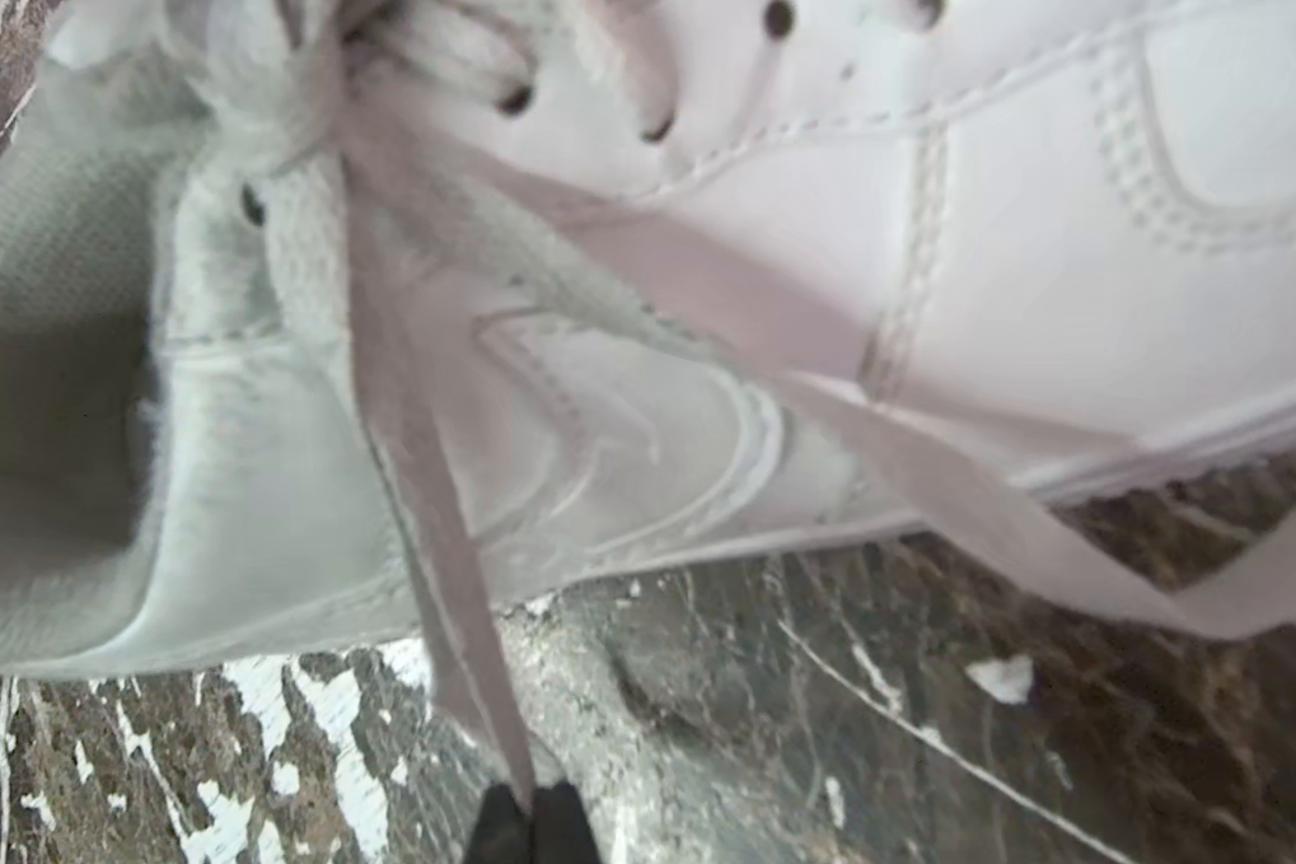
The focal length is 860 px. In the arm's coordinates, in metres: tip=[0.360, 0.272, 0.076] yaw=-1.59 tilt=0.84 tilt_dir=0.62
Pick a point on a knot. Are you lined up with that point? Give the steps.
Knot: at (296, 134)
Going straight down, the gripper lands at: (733, 711)
Offset right in the image ≈ 0.000 m
Offset up in the image ≈ 0.063 m
Image right, in the arm's axes = (cos(yaw), sin(yaw)) = (cos(-1.59), sin(-1.59)) = (-0.019, -1.000)
Image up, in the arm's axes = (-sin(yaw), cos(yaw)) = (1.000, -0.019)
Move = offset right * image right + offset up * image up = 0.000 * (-0.019, -1.000) + 0.063 * (1.000, -0.019) = (0.063, -0.001) m
Target = tip + move = (0.360, 0.272) + (0.063, -0.001) = (0.423, 0.271) m
Length of the move = sqrt(0.063^2 + (-0.001)^2) = 0.063 m
Lined up (within 0.02 m)? 0.063 >= 0.02, so no
